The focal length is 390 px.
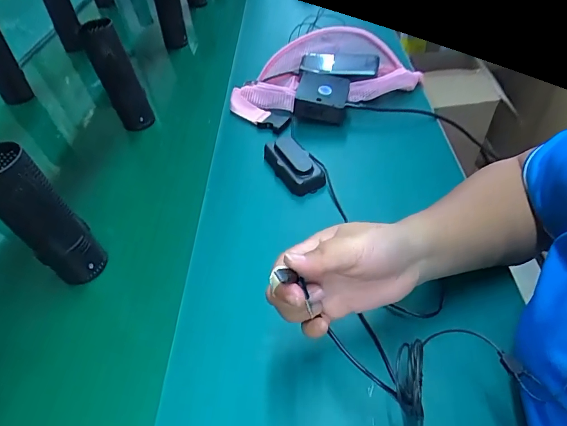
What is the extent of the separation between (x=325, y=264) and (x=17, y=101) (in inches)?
30.35

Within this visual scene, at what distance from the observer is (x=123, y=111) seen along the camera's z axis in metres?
0.638

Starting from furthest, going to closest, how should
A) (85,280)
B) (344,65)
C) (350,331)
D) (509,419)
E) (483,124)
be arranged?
(483,124)
(344,65)
(85,280)
(350,331)
(509,419)

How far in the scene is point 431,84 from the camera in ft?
3.033

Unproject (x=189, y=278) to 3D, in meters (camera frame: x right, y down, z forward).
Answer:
(-0.151, 0.107, 0.623)

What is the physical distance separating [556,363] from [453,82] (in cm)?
88.1

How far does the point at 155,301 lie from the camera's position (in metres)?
1.044

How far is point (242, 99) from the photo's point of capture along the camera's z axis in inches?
25.00

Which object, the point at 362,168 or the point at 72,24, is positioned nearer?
the point at 362,168

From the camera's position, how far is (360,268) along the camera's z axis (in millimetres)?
278

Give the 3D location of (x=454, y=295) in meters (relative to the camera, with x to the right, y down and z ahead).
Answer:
(0.167, 0.080, 0.377)

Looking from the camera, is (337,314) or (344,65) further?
(344,65)

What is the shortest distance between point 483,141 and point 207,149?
73.6 cm

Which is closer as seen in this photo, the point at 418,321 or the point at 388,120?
the point at 418,321

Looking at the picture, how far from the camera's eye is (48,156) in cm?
84.6

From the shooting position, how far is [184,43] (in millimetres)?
887

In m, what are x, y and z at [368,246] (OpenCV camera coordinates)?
(0.061, 0.024, 0.277)

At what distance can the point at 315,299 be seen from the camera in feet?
0.930

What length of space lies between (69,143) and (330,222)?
61.5cm

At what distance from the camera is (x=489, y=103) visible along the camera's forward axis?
0.940 m

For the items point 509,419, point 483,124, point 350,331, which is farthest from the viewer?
point 483,124

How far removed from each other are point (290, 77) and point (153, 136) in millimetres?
263

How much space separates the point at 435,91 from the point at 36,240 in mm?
900
